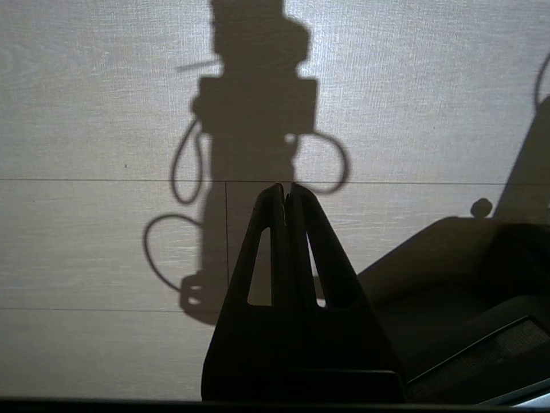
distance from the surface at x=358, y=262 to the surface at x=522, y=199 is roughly 21.2 centimetres
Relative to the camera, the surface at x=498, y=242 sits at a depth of 47.9 centimetres.
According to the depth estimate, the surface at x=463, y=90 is 41.9 centimetres from the camera.
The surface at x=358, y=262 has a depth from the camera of 49.8 centimetres.
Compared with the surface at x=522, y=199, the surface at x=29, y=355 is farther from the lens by 7.2 centimetres.
